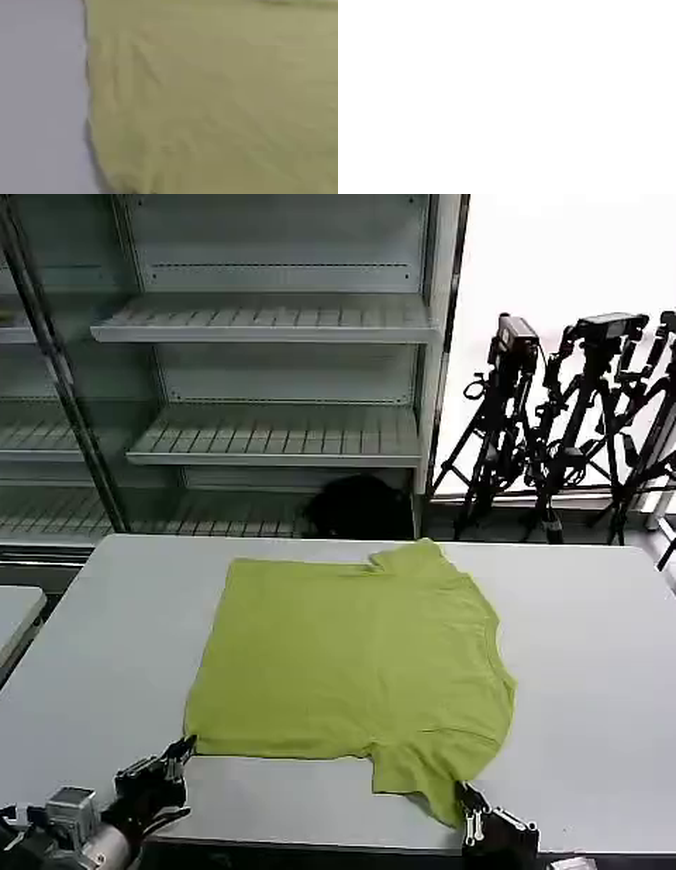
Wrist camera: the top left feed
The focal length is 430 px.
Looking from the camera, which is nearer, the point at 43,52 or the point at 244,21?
the point at 43,52

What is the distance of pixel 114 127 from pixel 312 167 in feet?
0.434

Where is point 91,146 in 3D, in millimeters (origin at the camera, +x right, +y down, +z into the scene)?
(-50, 32, 271)

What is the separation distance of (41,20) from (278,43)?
251mm

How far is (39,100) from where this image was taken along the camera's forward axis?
0.308 m

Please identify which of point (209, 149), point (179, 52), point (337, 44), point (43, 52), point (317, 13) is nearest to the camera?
point (209, 149)

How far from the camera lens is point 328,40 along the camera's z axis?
19.34 inches

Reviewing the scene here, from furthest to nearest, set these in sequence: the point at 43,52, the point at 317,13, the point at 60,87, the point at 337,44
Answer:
the point at 317,13 > the point at 337,44 > the point at 43,52 > the point at 60,87

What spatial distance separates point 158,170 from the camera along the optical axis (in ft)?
0.854

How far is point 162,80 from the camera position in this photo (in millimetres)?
358

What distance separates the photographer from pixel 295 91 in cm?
37.7

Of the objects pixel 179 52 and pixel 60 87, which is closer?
pixel 60 87

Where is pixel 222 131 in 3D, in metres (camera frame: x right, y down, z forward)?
(0.036, 0.024, 0.307)

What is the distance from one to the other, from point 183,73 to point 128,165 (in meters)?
0.137

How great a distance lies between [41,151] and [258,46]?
0.895 feet

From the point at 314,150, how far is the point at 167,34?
7.85 inches

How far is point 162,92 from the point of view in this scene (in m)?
0.341

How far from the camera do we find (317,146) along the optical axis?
310 millimetres

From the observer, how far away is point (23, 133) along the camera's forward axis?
0.271 m

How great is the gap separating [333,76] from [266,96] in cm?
9.0

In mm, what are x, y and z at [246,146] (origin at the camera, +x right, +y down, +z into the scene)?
(51, 34, 296)

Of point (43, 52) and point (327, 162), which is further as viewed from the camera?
point (43, 52)

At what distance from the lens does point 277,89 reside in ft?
1.229
